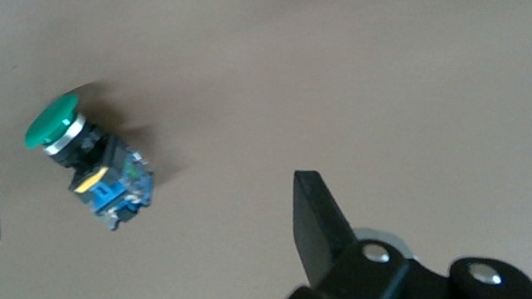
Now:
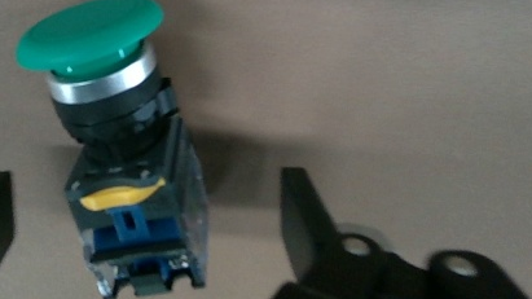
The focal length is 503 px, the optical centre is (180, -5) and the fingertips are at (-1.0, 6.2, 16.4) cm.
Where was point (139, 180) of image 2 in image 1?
[94, 171]
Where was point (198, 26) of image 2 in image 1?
[101, 92]
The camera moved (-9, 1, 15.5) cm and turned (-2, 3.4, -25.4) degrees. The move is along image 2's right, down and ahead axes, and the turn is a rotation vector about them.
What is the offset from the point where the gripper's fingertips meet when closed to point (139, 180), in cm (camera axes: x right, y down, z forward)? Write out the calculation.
Same point in image 1: (94, 171)
Lens distortion: small
With the camera's turn undone = (94, 171) rotated by (2, -3.4, 25.4) degrees = (1, 94)
Shift in x = 1 - 139 = -138 px
Pixels from centre = 1 - 180 = -179 px
Depth = (focal length · move right - pixels from centre · move ahead) / shift = (503 · (-9) - (-179) · 15.5) / (-138) = (-4527 - (-2774.5)) / (-138) = -1752.5 / (-138) = 12.7 cm
Right of the camera = (x - centre x) · depth / focal length = (139 - 180) · 12.7 / 503 = -1.0 cm
Down from the camera = (y - centre y) · depth / focal length = (180 - (-5)) · 12.7 / 503 = 4.7 cm
From the fingertips = (right, down, depth) - fingertips = (-1.0, 4.7, 12.7) - (-1.0, 6.2, 16.4) = (0.0, -1.5, -3.7) cm
Between the fingers? maybe
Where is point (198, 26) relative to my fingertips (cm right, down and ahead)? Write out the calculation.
Same point in image 1: (101, 92)
Lens distortion: small
With the camera's turn undone = (101, 92) rotated by (2, -3.4, 25.4) degrees = (41, 26)
Shift in x = 41 - 198 = -157 px
Pixels from centre = 41 - 180 = -139 px
Depth = (focal length · move right - pixels from centre · move ahead) / shift = (503 · (-9) - (-139) · 15.5) / (-157) = (-4527 - (-2154.5)) / (-157) = -2372.5 / (-157) = 15.1 cm
Right of the camera = (x - centre x) · depth / focal length = (198 - 180) · 15.1 / 503 = 0.5 cm
Down from the camera = (y - centre y) · depth / focal length = (26 - (-5)) · 15.1 / 503 = 0.9 cm
From the fingertips = (right, down, depth) - fingertips = (0.5, 0.9, 15.1) - (-1.0, 6.2, 16.4) = (1.5, -5.3, -1.3) cm
Between the fingers? no
